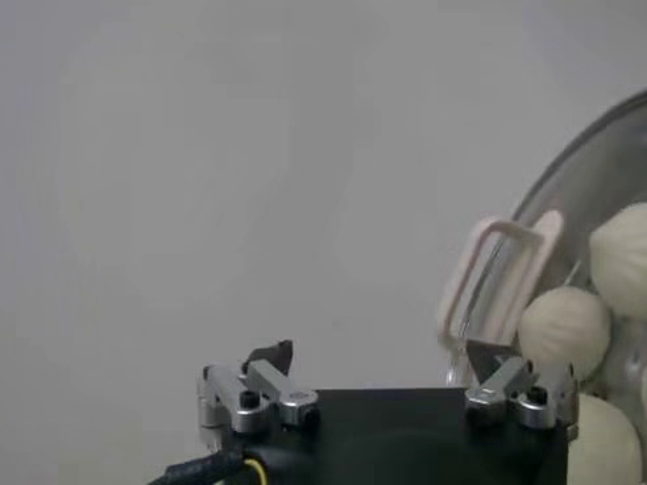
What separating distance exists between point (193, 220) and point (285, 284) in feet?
0.49

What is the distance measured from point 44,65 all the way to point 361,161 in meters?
0.46

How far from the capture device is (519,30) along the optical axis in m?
0.59

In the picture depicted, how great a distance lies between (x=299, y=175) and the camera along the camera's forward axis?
0.59 m

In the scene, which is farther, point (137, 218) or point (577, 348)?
point (137, 218)

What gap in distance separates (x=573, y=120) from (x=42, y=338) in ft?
2.61

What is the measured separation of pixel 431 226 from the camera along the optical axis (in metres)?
0.59

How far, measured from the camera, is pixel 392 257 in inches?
23.36

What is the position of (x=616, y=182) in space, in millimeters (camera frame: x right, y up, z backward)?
(212, 43, -299)

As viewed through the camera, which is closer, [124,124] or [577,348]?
[577,348]

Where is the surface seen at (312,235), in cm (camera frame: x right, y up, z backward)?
(-1.3, 1.0, -59.5)

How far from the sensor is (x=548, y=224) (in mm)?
342

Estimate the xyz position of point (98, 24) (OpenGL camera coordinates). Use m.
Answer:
(-0.308, 0.299, -0.620)

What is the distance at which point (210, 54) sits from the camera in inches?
23.92

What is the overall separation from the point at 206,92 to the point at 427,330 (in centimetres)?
44.4

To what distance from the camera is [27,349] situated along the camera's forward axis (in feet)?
2.04

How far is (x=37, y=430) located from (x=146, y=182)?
372 mm

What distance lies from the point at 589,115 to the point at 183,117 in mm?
561

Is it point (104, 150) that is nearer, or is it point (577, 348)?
point (577, 348)

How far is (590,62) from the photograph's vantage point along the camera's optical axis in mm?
581

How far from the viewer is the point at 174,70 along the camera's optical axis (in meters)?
0.61
